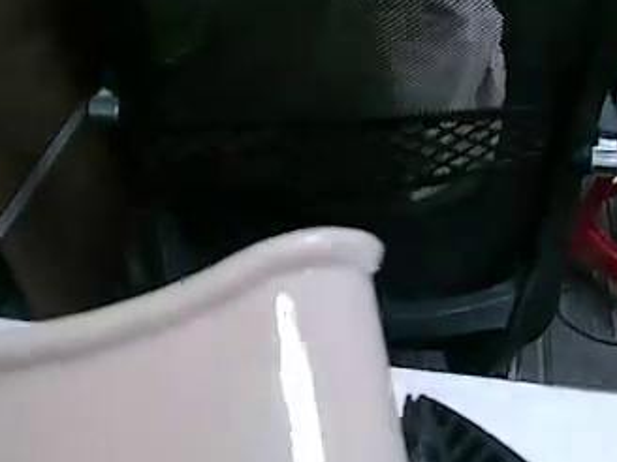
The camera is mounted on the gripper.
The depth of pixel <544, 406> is 0.469 m.
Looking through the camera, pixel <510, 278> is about 0.923 m away.
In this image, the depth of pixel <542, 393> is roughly 0.476 m.
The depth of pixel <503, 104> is 0.777 m.
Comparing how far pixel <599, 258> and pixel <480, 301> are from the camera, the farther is pixel <599, 258>.
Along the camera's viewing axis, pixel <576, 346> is 1.442 m out.
